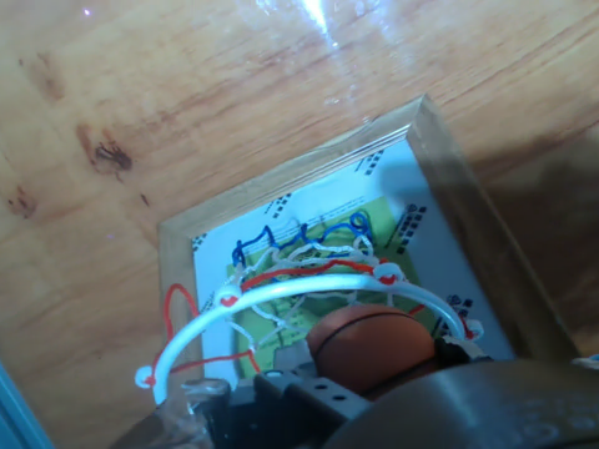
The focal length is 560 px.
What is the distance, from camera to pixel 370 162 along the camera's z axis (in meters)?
0.450

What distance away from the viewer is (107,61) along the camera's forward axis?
47.8 cm

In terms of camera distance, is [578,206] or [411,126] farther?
[578,206]

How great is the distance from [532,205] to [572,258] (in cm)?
5.9

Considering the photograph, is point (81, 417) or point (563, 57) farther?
point (81, 417)

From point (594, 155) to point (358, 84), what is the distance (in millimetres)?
198

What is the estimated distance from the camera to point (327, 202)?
0.446 m

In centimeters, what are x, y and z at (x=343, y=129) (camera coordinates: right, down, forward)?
(3.7, -8.0, 47.9)

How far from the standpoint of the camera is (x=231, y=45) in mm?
467

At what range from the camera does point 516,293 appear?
0.350 m

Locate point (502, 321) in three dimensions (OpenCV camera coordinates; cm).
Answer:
(12.2, 5.8, 34.7)

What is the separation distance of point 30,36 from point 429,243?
14.69 inches

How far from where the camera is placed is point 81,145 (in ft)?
1.642

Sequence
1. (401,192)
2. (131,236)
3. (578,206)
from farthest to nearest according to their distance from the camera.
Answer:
(131,236)
(578,206)
(401,192)

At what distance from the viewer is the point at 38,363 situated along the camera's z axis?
22.46 inches

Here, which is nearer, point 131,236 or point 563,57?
point 563,57

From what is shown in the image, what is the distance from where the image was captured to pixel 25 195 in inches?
20.40

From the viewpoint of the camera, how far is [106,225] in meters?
0.520

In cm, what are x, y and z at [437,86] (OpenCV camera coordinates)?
(11.1, -11.1, 46.4)

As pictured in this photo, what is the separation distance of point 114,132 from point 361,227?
238 millimetres

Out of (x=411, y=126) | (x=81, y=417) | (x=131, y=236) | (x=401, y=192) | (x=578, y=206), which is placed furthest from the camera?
(x=81, y=417)

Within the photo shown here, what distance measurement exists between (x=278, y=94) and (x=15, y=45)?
0.760 feet

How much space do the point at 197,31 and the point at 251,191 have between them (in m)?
0.139
